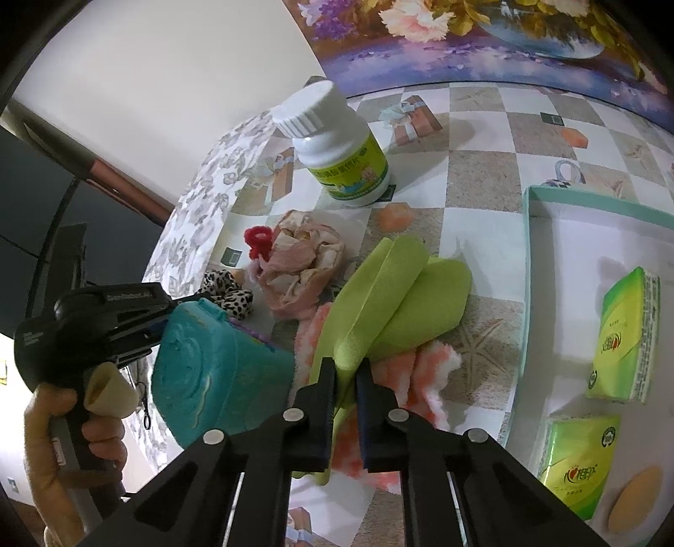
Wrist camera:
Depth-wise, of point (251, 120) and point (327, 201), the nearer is point (327, 201).
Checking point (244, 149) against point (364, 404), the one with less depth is point (364, 404).
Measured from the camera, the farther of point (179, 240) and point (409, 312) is point (179, 240).
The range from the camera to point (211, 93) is 41 cm.
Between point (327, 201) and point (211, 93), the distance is 52 cm.
